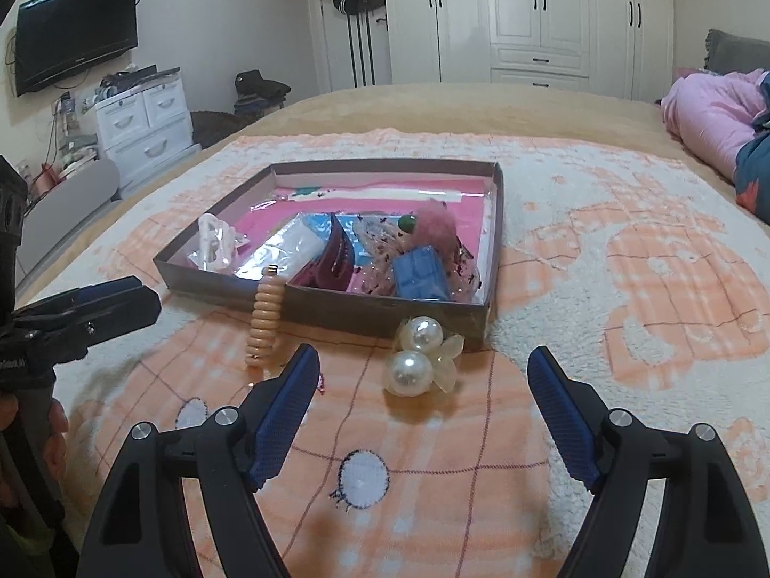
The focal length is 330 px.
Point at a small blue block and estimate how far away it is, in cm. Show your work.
Location: (419, 275)
Opposite edges: (393, 277), (444, 272)
Size in pixels = sqrt((444 - 393)^2 + (277 - 272)^2) = 51 px
Actual size: about 3.2 cm
Depth = focal length * actual size / size in pixels = 330 * 3.2 / 51 = 20.7 cm
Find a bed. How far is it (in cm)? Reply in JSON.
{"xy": [480, 108], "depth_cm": 82.4}
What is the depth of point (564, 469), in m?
0.123
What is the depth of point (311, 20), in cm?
251.8
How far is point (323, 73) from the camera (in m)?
2.890
